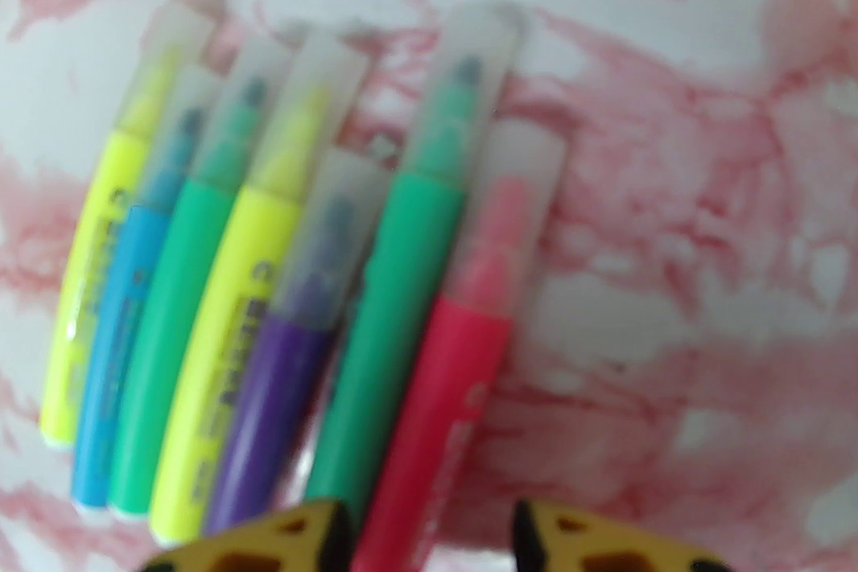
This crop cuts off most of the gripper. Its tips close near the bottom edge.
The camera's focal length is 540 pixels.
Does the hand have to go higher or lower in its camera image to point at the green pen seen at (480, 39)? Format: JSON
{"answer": "up"}
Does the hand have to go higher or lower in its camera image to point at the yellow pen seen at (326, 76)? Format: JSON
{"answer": "up"}
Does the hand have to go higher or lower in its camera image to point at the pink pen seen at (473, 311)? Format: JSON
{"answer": "up"}
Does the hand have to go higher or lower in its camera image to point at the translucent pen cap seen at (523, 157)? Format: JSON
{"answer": "up"}
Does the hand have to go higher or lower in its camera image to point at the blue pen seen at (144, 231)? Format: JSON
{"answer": "up"}
